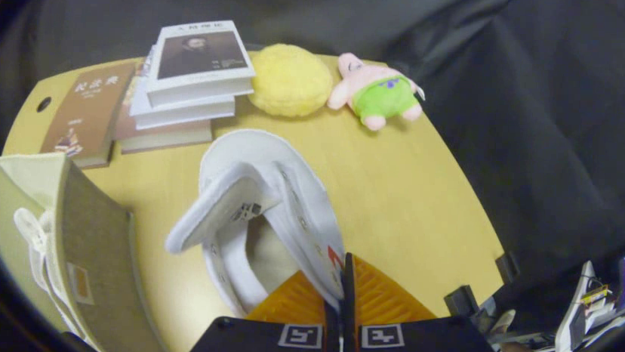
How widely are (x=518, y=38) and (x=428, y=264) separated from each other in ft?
3.19

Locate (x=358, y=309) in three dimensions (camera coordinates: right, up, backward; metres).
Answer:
(0.017, -0.065, -0.089)

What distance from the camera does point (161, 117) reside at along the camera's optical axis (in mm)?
318

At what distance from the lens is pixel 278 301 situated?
0.10m

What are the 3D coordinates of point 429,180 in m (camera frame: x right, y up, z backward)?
(0.236, -0.013, -0.464)

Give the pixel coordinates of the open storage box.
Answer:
(90, 260)

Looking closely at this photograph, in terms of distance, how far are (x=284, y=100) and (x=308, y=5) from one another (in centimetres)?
44.8

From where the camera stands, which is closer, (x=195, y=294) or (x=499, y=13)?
(x=195, y=294)

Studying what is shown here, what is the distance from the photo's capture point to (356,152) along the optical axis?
0.46 metres

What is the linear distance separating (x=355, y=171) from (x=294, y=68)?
0.24 metres

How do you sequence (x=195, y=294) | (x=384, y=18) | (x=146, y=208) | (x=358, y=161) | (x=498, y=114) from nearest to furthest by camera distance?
(x=195, y=294) → (x=146, y=208) → (x=358, y=161) → (x=384, y=18) → (x=498, y=114)

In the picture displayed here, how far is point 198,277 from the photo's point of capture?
0.27m

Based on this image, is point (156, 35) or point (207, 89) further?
point (156, 35)

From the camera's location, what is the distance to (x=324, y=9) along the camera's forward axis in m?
0.58

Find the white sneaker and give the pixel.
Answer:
(267, 215)

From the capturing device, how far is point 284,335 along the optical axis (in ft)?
0.22

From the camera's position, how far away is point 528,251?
646 millimetres

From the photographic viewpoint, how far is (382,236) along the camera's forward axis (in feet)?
1.24

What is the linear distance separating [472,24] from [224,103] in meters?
0.97
